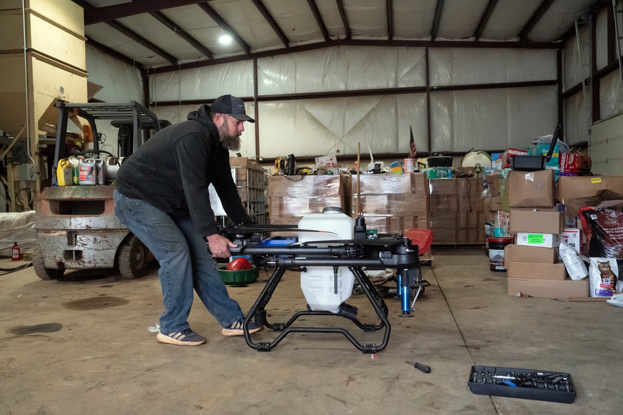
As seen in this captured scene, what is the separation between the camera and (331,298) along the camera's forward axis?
255cm

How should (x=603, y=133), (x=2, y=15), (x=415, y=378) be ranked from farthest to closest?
(x=603, y=133) > (x=2, y=15) > (x=415, y=378)

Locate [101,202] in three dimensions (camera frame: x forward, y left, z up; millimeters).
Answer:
(5055, 2360, 61)

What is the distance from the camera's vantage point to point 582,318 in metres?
3.14

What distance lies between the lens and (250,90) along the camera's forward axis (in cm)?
1197

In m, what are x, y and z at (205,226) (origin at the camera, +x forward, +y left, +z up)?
(2.38, 0.56, -0.10)

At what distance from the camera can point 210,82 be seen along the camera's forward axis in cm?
1211

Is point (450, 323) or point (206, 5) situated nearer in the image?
point (450, 323)

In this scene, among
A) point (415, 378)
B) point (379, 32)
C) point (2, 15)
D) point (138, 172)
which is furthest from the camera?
point (379, 32)

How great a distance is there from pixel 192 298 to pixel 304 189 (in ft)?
11.0

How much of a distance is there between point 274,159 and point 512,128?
19.6 feet

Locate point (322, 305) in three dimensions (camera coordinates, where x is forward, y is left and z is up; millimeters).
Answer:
(2578, -61, -564)

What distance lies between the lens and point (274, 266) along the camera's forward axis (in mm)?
2439

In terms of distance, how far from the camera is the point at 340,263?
90.2 inches

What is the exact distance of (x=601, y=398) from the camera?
1.88 m

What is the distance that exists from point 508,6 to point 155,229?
9.19 m

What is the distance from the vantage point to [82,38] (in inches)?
304

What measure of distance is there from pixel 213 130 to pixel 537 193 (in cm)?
277

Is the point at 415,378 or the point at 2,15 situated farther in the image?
the point at 2,15

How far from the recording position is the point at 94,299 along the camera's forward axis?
4066 mm

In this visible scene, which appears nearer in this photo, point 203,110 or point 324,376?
point 324,376

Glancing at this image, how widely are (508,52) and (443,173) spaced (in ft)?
16.4

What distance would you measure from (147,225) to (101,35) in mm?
9013
